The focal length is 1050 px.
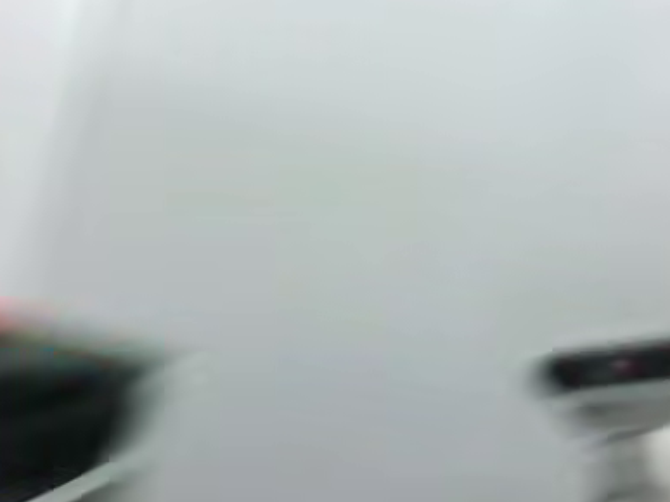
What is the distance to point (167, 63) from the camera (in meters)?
0.892

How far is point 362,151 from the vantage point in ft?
2.940

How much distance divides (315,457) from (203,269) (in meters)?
0.183

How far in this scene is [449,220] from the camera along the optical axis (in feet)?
2.943

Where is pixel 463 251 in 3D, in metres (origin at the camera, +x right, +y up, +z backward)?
(0.107, -0.001, -0.897)

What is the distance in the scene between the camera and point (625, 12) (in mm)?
909

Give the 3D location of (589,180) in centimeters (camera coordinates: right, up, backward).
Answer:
(21.2, 5.9, -90.3)

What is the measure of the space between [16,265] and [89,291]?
0.295 feet

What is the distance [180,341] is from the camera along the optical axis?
88.4cm

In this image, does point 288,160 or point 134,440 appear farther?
point 288,160

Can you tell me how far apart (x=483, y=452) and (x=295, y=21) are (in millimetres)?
396

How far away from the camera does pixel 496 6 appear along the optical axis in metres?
0.905

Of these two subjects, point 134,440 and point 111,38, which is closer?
point 134,440

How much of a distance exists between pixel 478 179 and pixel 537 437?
0.719 feet

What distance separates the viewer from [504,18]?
2.968 ft

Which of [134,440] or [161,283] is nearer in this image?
[134,440]

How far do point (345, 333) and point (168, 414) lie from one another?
0.534 ft

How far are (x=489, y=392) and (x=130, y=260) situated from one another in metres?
0.320

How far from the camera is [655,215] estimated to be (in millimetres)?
905

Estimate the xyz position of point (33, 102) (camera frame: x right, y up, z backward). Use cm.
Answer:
(-22.8, 11.2, -78.4)

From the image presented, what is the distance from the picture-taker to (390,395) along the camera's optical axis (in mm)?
890
